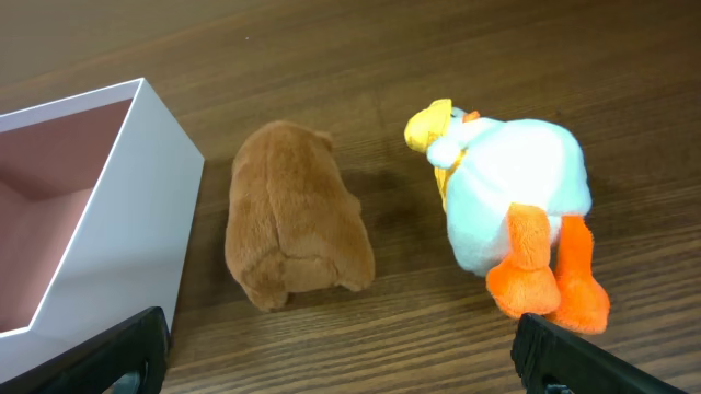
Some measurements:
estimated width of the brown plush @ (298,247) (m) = 0.071
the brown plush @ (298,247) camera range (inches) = 7.0
